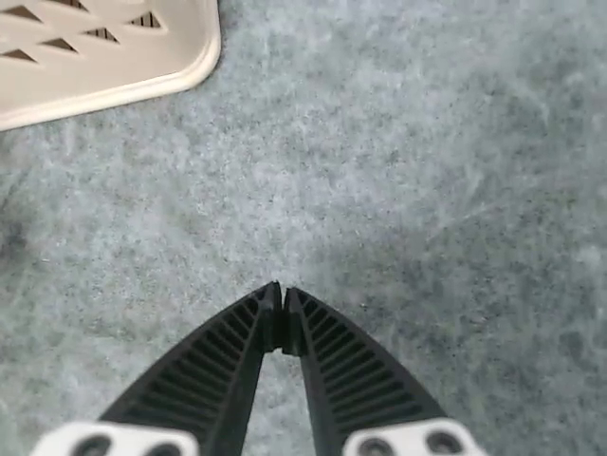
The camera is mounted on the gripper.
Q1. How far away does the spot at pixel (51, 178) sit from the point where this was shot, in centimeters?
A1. About 17.7 centimeters

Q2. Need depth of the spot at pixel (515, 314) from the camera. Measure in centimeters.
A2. About 13.5 centimeters

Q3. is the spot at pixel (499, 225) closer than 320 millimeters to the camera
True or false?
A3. True

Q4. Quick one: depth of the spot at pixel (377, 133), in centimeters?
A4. About 15.7 centimeters

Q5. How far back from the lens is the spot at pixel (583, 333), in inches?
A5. About 5.1 inches

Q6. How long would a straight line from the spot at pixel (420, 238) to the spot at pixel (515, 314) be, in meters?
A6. About 0.037 meters

